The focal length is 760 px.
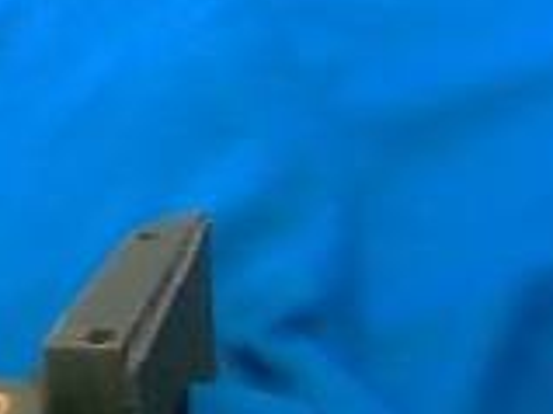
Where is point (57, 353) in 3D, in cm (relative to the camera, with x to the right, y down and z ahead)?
(-1.9, 1.3, 6.9)

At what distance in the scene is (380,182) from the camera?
121 mm

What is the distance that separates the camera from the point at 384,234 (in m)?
0.115

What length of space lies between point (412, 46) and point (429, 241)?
44 mm

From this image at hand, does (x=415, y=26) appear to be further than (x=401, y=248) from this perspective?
Yes

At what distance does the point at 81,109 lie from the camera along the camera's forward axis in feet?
0.440

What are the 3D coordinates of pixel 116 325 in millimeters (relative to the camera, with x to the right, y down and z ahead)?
(-15, 11, 72)

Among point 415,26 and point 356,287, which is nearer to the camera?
point 356,287

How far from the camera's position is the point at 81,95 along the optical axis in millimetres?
136

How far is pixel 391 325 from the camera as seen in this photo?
103 millimetres

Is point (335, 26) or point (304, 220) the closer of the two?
point (304, 220)

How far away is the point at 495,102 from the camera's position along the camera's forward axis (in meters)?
0.130

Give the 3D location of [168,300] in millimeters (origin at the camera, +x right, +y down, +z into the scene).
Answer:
(-11, 10, 79)

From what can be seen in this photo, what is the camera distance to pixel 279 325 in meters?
0.101

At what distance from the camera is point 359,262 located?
4.37 inches

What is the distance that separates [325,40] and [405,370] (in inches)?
2.68

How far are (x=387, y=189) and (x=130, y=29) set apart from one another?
61 mm

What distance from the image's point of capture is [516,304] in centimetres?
10.2

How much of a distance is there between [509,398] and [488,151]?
45 millimetres
